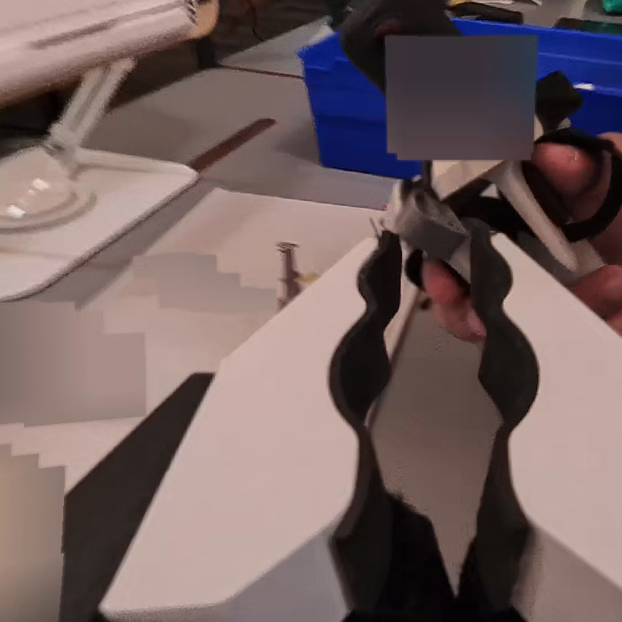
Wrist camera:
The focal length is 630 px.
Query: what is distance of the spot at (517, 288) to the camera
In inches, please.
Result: 4.3 inches
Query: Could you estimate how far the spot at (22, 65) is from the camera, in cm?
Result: 38.6 centimetres
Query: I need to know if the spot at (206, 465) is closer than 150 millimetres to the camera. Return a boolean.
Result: true
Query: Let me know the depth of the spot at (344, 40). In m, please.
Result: 0.285 metres
